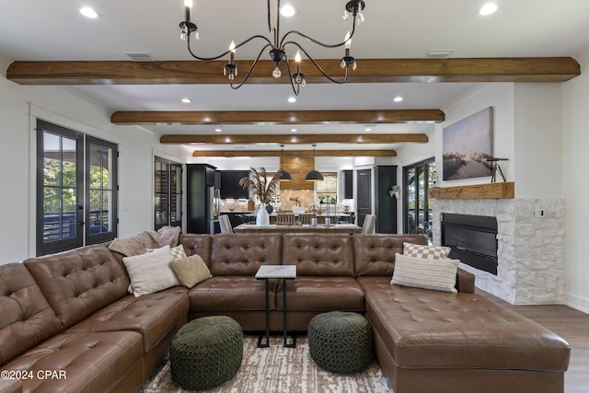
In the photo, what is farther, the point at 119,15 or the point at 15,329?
the point at 119,15

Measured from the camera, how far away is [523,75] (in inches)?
121

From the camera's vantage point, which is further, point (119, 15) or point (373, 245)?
point (373, 245)

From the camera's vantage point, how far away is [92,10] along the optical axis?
2.26m

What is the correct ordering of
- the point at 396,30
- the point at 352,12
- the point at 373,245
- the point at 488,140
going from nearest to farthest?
the point at 352,12
the point at 396,30
the point at 373,245
the point at 488,140

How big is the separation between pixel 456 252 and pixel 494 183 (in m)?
1.50

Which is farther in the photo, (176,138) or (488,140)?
(176,138)

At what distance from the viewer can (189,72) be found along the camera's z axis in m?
3.09

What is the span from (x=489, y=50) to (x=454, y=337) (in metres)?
2.90

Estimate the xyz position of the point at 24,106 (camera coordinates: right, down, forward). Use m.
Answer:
(-3.19, -1.07, 3.22)

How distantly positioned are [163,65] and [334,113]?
288 cm

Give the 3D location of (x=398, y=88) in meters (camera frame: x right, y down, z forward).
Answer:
(1.50, -1.56, 3.94)

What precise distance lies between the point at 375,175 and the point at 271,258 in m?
6.30

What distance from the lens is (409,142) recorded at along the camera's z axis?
6.45 meters

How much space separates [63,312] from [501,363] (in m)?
2.86

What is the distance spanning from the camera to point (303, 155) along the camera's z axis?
9031 millimetres

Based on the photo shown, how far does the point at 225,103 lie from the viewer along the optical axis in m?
4.54

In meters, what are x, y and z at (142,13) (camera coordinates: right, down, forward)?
(-1.29, -1.55, 2.30)

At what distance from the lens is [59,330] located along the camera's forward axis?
71.6 inches

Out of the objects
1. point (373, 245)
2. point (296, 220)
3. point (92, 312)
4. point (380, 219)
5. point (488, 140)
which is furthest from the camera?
point (380, 219)

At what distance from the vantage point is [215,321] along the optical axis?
6.90 feet

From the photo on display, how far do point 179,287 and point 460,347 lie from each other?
2.35 metres

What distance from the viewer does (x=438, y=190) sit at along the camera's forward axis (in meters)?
4.70
